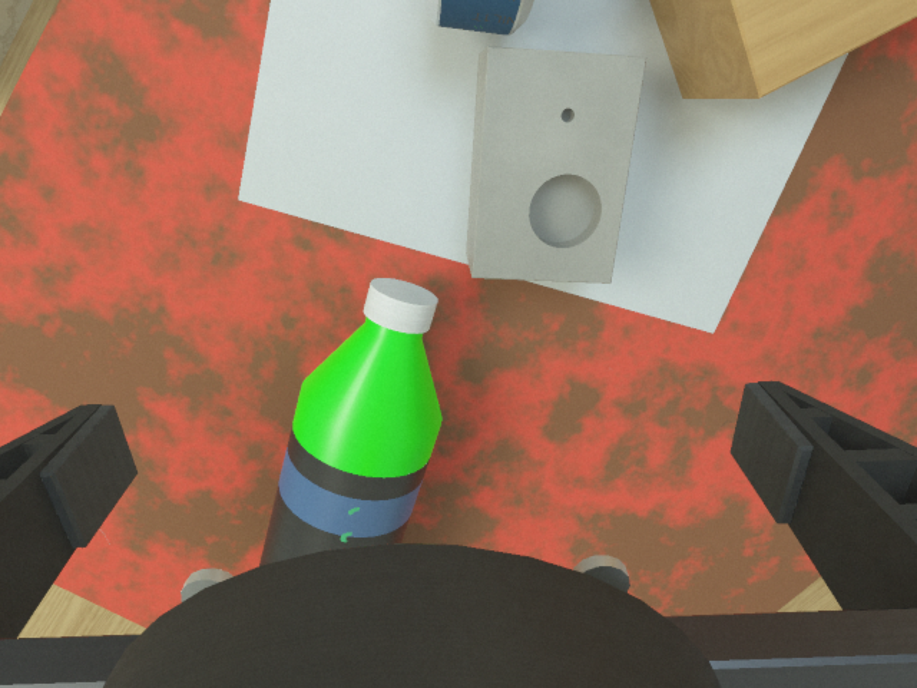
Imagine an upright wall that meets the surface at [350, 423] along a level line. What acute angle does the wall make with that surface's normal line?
32 deg.
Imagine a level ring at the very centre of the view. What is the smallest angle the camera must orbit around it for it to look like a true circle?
22 deg.
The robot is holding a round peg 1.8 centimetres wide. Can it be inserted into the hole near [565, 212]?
Yes.
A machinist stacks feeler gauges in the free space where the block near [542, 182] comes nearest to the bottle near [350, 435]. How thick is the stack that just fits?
1.9 centimetres.
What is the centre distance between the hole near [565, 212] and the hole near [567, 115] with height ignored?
3.6 centimetres.
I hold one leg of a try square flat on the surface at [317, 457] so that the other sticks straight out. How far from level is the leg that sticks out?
58 deg.
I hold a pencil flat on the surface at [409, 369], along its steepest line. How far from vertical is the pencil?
45 deg.
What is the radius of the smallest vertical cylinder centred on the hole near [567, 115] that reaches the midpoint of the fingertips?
7.2 centimetres.
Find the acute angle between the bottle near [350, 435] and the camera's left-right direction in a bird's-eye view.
73 deg.
